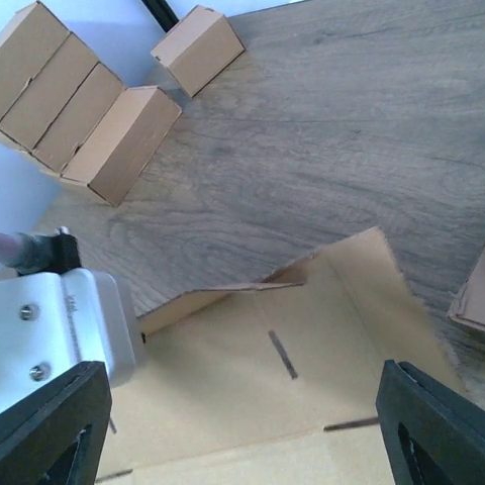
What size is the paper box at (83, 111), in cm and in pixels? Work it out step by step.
Real size ≈ 17.9 cm
Endpoints: (44, 163), (112, 73)
Size in pixels = √((112 − 44)² + (163 − 73)²) = 113 px
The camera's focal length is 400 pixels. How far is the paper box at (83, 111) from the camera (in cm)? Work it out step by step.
Distance from the camera = focal length × real size ÷ size in pixels = 400 × 17.9 ÷ 113 = 63.4 cm
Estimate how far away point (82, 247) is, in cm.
56.0
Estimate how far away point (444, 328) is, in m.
0.258
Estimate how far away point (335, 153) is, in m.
0.390
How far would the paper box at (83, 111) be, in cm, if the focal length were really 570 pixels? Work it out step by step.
Distance from the camera = focal length × real size ÷ size in pixels = 570 × 17.9 ÷ 113 = 90.3 cm
